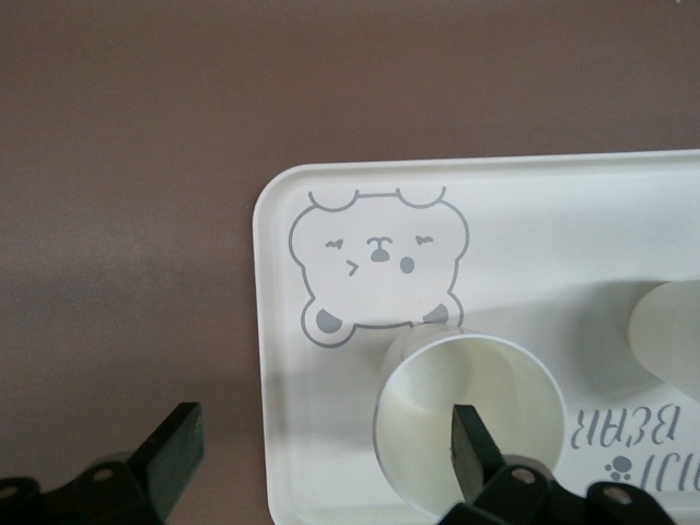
### Would the white IKEA cup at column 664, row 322 mostly fit inside a crop of the image's right half?
Yes

### If a marble started at the white IKEA cup and rolled straight toward the left edge of the photo, would it cross the photo's centre line?
Yes

